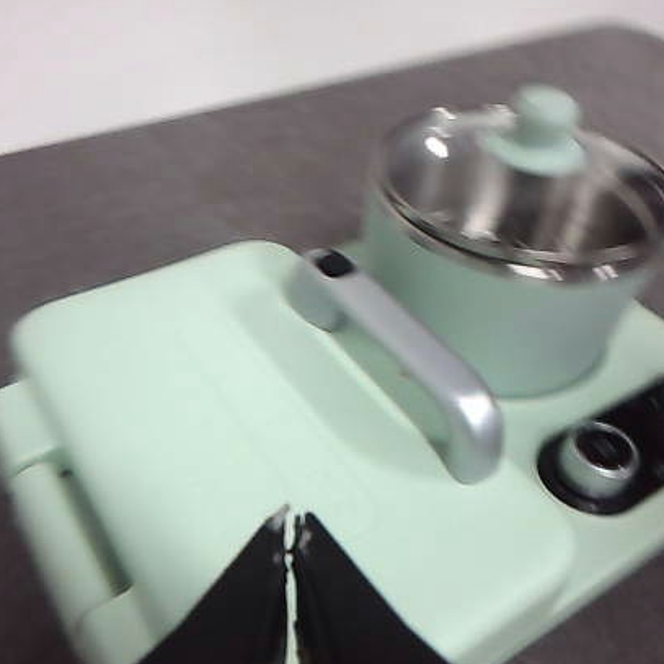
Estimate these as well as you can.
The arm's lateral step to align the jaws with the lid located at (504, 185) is 4.3 inches to the right.
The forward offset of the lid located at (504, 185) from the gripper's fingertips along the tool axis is 11.4 inches.
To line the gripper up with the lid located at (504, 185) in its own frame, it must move 0.9 inches up.
